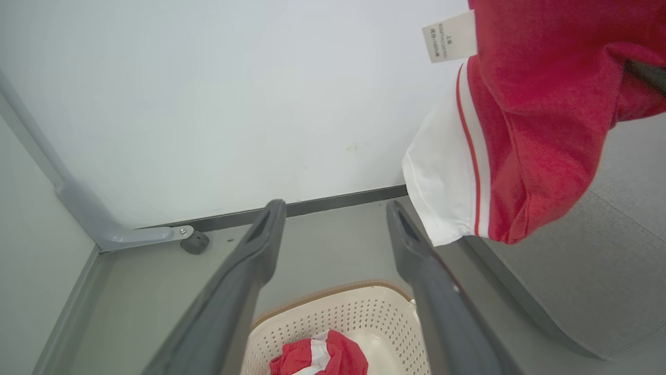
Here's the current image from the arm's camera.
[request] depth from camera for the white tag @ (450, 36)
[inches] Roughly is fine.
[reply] 6
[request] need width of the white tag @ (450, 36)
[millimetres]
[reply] 30
